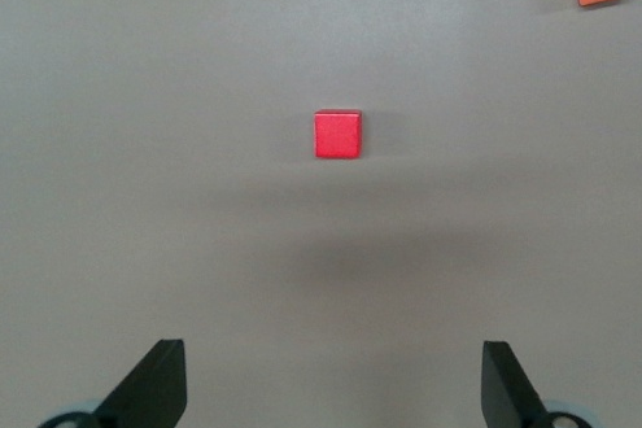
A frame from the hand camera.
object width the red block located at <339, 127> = 5.1 cm
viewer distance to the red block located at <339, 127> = 54.4 cm
